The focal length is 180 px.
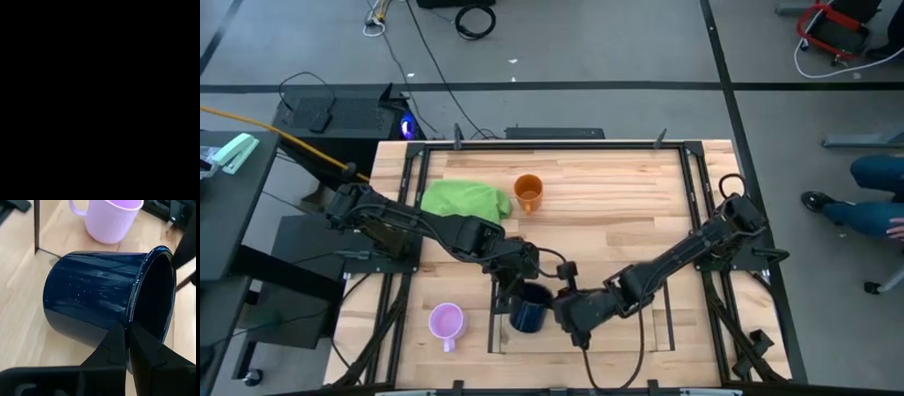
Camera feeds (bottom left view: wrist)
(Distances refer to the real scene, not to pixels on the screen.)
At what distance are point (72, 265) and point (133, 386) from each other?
157 millimetres

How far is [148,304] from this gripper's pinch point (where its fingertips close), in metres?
0.08

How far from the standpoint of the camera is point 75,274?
141mm

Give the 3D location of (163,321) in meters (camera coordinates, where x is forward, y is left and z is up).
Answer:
(0.173, -0.067, -0.024)

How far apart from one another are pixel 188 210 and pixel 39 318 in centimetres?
45.1

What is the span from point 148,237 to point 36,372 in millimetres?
419

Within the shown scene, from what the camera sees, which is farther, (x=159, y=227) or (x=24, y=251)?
(x=159, y=227)

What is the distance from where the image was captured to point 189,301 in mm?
347

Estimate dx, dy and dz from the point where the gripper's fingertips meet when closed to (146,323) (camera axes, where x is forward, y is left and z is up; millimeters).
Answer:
(72, -31, -7)

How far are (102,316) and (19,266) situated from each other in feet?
0.70

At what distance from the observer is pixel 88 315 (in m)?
0.12

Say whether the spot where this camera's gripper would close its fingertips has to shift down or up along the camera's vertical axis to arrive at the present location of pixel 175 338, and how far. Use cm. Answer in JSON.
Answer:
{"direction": "down", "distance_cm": 5.2}

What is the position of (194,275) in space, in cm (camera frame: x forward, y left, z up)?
(13.3, -7.7, 1.8)

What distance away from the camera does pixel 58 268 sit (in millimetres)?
155

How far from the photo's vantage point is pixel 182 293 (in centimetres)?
35.1

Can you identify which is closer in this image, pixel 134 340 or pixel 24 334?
pixel 134 340

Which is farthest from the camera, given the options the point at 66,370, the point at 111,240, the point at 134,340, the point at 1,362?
the point at 111,240

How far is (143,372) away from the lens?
6.9 centimetres

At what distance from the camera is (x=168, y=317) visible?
6.78 inches

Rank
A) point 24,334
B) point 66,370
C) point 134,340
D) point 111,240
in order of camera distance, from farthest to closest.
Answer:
point 111,240
point 24,334
point 134,340
point 66,370

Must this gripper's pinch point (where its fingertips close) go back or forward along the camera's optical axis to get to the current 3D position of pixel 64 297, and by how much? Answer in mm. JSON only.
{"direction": "forward", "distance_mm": 33}

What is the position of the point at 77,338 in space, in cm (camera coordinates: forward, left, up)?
(14.8, 1.7, -3.4)

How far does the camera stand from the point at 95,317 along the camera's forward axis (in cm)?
12.0

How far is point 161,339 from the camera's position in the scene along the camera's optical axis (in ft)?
0.55

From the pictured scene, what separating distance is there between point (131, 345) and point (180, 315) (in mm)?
276

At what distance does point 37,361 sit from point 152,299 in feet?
0.52
